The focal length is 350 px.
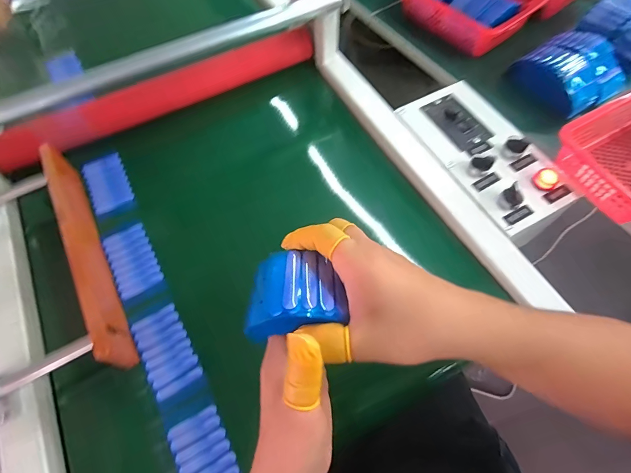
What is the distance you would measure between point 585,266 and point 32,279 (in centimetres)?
145.3

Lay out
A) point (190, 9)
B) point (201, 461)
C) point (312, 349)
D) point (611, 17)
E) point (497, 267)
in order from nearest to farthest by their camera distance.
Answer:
point (312, 349), point (201, 461), point (497, 267), point (611, 17), point (190, 9)

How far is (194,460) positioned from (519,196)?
47.2 centimetres

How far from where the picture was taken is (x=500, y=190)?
45.6 centimetres

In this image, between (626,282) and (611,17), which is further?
(626,282)

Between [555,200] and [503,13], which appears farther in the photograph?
[503,13]

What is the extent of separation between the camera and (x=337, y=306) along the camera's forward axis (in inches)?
9.34

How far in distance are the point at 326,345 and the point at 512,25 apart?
65.0 centimetres

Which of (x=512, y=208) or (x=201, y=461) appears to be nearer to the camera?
(x=201, y=461)

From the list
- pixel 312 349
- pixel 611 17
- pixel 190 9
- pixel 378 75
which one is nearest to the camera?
pixel 312 349

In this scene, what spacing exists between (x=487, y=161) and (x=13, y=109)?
2.059 feet

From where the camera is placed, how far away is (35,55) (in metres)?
0.662

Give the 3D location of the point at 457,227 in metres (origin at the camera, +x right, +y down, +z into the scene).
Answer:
(0.182, -0.012, 0.450)

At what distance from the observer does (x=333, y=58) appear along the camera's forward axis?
57.4cm

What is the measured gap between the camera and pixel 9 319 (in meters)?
0.404

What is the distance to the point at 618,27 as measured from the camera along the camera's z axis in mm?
582

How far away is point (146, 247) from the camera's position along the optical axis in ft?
1.476

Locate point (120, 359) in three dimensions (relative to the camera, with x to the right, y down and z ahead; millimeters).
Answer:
(-197, 124, 353)

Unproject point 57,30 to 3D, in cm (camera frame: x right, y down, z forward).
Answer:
(-52.3, -41.7, 70.9)

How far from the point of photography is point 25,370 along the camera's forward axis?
0.372 metres

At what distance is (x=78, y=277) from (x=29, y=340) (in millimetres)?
111

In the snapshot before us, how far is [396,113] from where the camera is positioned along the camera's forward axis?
531mm

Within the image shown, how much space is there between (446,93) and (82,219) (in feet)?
1.794
